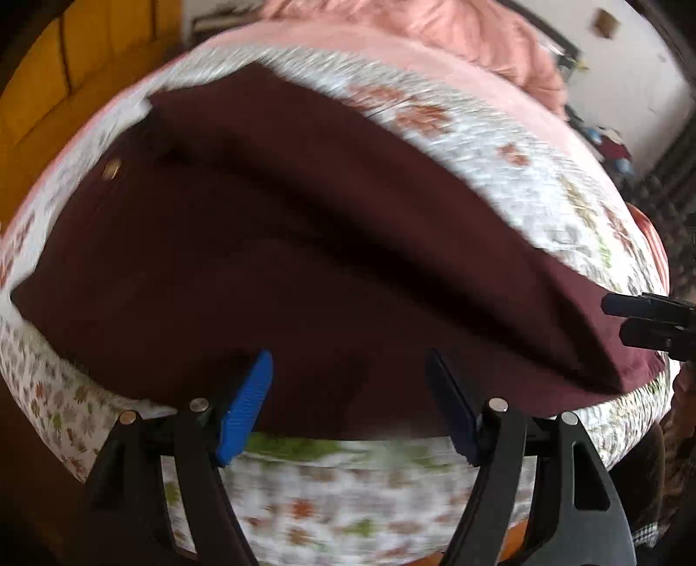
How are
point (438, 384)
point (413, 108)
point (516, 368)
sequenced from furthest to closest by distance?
point (413, 108), point (516, 368), point (438, 384)

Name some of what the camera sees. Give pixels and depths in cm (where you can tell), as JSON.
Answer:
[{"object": "small metal button", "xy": [112, 167]}, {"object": "bed", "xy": [478, 130], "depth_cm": 35.7}, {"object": "pants", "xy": [304, 243], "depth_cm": 17.0}, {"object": "pink blanket", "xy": [457, 26]}]

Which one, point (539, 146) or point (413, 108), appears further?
point (539, 146)

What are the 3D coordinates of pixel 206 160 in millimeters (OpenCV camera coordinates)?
(-121, -106, 184)

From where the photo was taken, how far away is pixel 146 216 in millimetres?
153

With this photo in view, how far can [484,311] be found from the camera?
176 mm

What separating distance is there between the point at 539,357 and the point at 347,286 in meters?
0.171

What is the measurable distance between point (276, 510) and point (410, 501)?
0.075 metres

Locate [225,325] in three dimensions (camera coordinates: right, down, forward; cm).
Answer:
(-6.8, 2.1, 13.4)

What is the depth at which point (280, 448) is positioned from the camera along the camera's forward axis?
0.375ft

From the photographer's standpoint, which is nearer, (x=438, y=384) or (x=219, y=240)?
(x=438, y=384)

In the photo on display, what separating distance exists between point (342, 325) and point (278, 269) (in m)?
0.052

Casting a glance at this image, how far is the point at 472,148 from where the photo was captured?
0.314 m

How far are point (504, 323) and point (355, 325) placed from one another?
11.6 centimetres

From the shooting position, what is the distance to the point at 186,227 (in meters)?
0.156

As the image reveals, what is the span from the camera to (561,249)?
10.43 inches

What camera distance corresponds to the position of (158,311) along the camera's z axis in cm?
12.7

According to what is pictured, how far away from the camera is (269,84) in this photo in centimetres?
25.1
